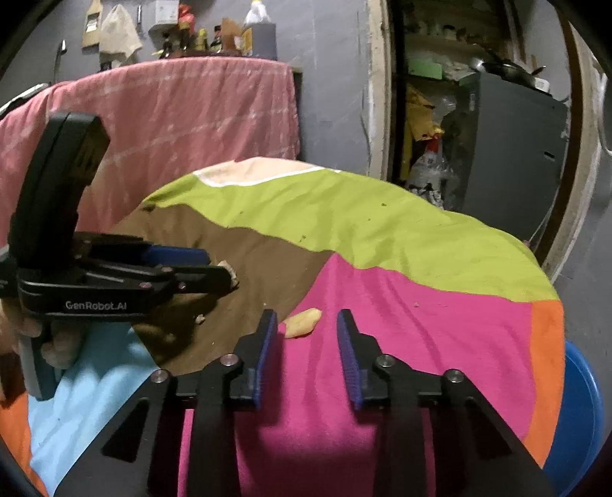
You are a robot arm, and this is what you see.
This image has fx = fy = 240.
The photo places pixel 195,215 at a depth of 10.0 inches.
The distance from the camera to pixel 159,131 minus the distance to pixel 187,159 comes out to -2.7 inches.
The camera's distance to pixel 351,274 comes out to 6.6 inches.
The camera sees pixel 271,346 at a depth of 3.8 inches.
